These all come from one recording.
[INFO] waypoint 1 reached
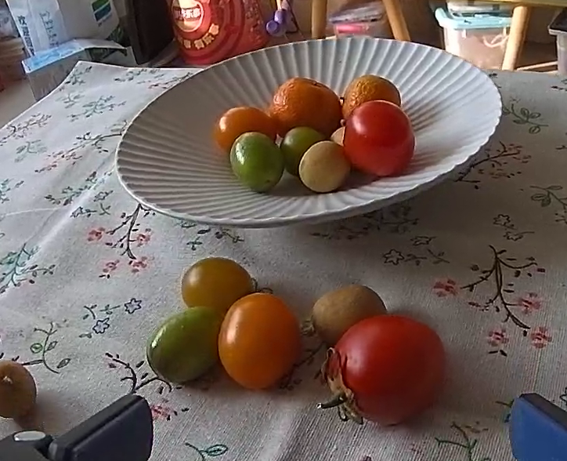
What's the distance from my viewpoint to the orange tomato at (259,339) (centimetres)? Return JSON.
{"answer_cm": 21.0}

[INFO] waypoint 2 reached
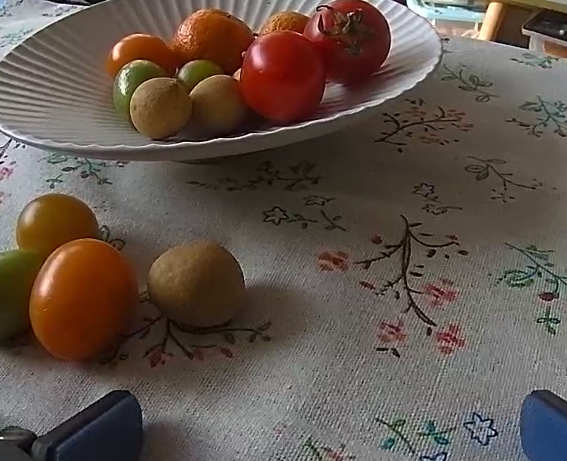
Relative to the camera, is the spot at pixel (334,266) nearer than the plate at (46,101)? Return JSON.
{"answer": true}

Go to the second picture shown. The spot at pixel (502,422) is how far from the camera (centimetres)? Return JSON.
{"answer_cm": 13.8}

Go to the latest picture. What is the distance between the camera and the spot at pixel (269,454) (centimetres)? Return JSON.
{"answer_cm": 13.5}

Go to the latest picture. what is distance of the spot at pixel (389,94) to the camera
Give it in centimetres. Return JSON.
{"answer_cm": 20.5}

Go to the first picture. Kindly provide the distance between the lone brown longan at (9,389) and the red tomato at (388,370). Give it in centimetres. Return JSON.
{"answer_cm": 15.5}

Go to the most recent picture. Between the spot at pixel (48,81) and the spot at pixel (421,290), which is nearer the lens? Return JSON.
{"answer": "spot at pixel (421,290)"}

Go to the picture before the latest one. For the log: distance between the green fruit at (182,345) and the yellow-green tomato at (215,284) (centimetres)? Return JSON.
{"answer_cm": 3.4}

